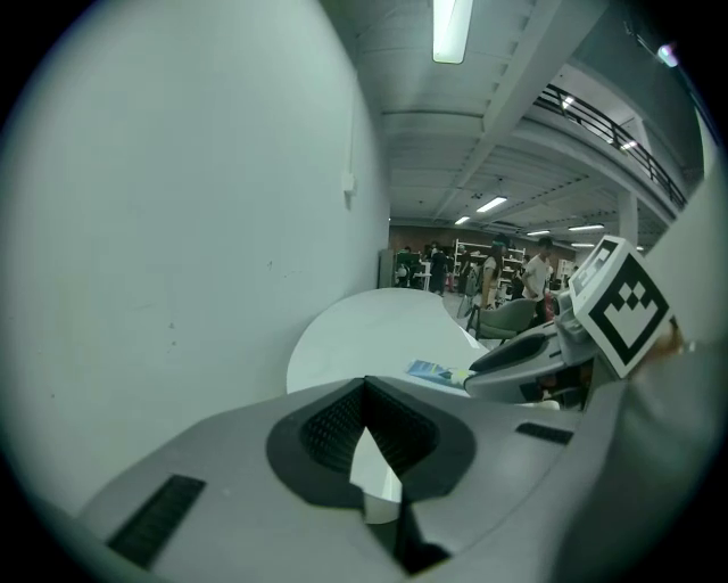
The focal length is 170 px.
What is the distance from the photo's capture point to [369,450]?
193 millimetres

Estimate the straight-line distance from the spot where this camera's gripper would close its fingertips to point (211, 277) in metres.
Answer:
0.315

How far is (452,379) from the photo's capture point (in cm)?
17.0

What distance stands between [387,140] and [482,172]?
186.7 centimetres

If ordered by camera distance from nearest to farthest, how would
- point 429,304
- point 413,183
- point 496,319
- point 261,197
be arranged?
point 261,197
point 429,304
point 496,319
point 413,183

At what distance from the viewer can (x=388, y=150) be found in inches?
74.89

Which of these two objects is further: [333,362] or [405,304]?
[405,304]

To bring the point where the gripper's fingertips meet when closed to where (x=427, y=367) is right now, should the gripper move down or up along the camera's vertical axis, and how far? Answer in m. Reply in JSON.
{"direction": "down", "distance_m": 0.040}

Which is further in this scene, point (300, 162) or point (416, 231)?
point (416, 231)

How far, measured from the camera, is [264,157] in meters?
0.302

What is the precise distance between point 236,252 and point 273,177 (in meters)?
0.212

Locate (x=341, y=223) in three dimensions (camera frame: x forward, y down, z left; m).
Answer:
(0.790, -0.335, 0.096)

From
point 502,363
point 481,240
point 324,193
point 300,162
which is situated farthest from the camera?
point 481,240

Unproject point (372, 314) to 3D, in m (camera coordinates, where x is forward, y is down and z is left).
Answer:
(0.692, 0.087, -0.044)

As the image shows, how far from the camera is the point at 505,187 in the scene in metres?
2.534

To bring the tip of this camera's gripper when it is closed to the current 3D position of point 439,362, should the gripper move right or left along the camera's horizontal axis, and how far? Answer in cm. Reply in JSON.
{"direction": "right", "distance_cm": 18.6}

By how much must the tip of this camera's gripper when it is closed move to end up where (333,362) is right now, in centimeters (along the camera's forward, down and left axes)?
(27.0, 10.7, 7.2)

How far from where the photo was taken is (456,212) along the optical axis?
4.432 metres

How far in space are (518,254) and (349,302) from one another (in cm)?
595.5

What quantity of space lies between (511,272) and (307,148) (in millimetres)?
5981

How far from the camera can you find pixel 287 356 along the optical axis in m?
0.477

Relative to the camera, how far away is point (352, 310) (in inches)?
28.74

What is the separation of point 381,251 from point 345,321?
4.535 feet

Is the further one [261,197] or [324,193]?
[324,193]

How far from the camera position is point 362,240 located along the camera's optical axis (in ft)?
3.805

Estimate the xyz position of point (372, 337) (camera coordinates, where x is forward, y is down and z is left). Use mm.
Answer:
(508, 134, -33)

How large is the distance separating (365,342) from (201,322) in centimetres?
38.9
